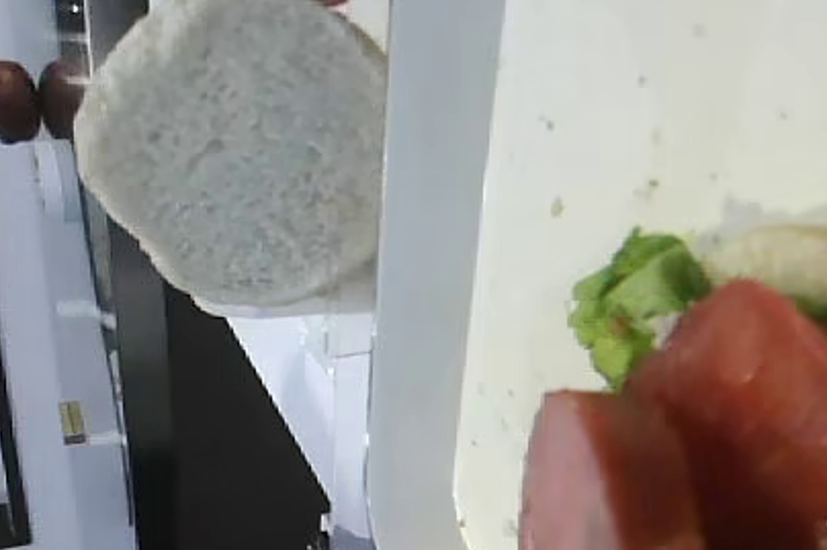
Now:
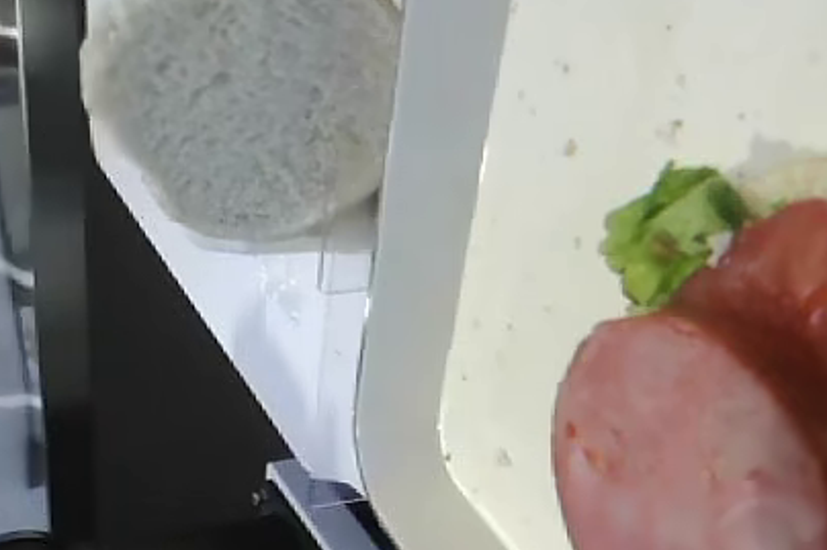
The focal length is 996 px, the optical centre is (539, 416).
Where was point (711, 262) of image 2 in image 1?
[655, 344]
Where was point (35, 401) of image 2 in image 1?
[123, 440]
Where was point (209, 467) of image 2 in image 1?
[274, 512]
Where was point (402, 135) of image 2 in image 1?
[393, 198]
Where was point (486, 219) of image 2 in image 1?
[485, 280]
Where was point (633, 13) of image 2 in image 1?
[609, 66]
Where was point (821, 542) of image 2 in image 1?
moved
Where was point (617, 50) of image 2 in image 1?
[596, 105]
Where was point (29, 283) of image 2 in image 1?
[113, 327]
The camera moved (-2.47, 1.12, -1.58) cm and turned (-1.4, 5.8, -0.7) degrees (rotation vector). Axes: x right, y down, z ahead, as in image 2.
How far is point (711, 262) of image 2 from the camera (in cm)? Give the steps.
Same point in image 1: (655, 344)
Lens distortion: small
Corrected for the turn = (655, 344) rotated by (1.4, -5.8, 0.7) degrees = (555, 321)
Parallax in x = 555 − 711 = -156 px
Pixels from centre = 555 − 539 = 16 px
Depth = (focal length × move right − pixels from centre × move ahead) ÷ parallax = (996 × (-2.47) − 16 × (-1.58)) ÷ (-156) = (-2460.12 − (-25.28)) ÷ (-156) = -2434.84 ÷ (-156) = 15.6 cm
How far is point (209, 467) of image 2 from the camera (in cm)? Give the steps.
Same point in image 1: (274, 512)
Lens distortion: small
Corrected for the turn = (274, 512) rotated by (1.4, -5.8, 0.7) degrees = (162, 486)
Parallax in x = 162 − 209 = -47 px
Pixels from centre = 162 − 539 = -377 px
Depth = (focal length × move right − pixels from centre × move ahead) ÷ parallax = (996 × (-2.47) − (-377) × (-1.58)) ÷ (-47) = (-2460.12 − 595.66) ÷ (-47) = -3055.78 ÷ (-47) = 65.0 cm
